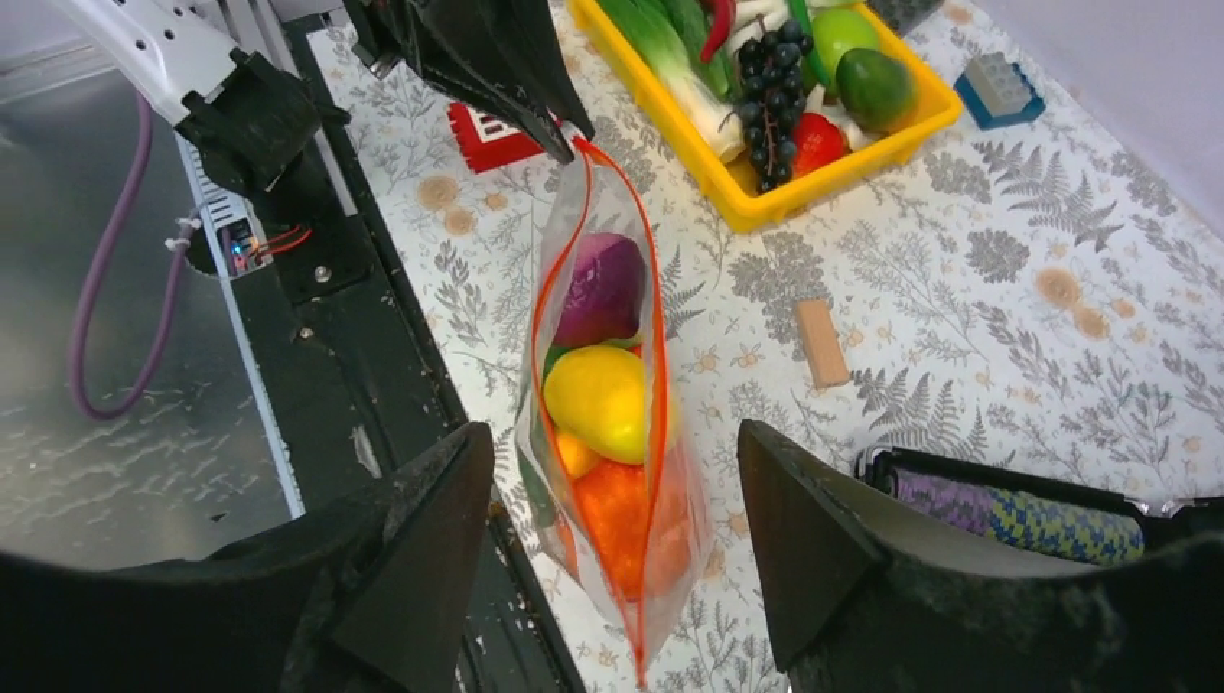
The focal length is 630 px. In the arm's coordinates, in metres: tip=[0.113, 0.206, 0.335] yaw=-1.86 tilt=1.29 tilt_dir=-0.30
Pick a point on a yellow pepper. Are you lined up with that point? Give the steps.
Yellow pepper: at (596, 378)
Where the gripper would land if lowered straight down: (613, 561)
Error right in the image ≈ -0.009 m
Error up in the image ≈ 0.075 m
Image right, in the arm's axes = (cos(yaw), sin(yaw)) = (cos(-1.86), sin(-1.86)) = (-0.285, -0.958)
Image up, in the arm's axes = (-sin(yaw), cos(yaw)) = (0.958, -0.285)
Move = error right × image right + error up × image up = -0.009 × (-0.285, -0.958) + 0.075 × (0.958, -0.285) = (0.074, -0.013) m
New position = tip + move = (0.113, 0.206) + (0.074, -0.013) = (0.187, 0.193) m
Distance to move = √(0.074² + (-0.013)²) = 0.075 m
Lined up (within 0.02 m)? 0.075 ≥ 0.02, so no
